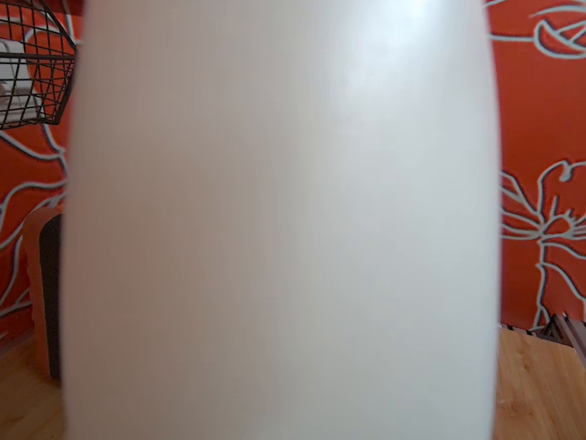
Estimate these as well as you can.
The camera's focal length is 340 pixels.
Question: How much distance lies between the point at (579, 233) and the point at (18, 165), point to point?
1. 0.40m 2. 0.81m
Answer: 2

Question: Which sits closer to the camera, the point at (554, 101) or the point at (29, 367), in this frame?
1. the point at (554, 101) 2. the point at (29, 367)
Answer: 2

Question: Along the viewing direction, how far away is the point at (512, 403)?
1. 0.59m 2. 0.42m
Answer: 2

Question: The point at (579, 233) is less than 0.76m from camera, true?
1. Yes 2. No
Answer: 1

Question: Quick one: depth of the point at (18, 165)?
1. 0.42m 2. 0.24m 3. 0.74m
Answer: 1

Question: Give the depth of the point at (507, 1) relative to the camera.
1. 0.48m 2. 0.79m 3. 0.29m 4. 0.18m
Answer: 1

Question: How far back from the lens is the point at (20, 209)?
1. 0.44m 2. 0.70m
Answer: 1

Question: Straight-line distance, the point at (512, 403) to the point at (507, 1)?
1. 0.11m 2. 0.24m 3. 0.51m 4. 0.05m
Answer: 3

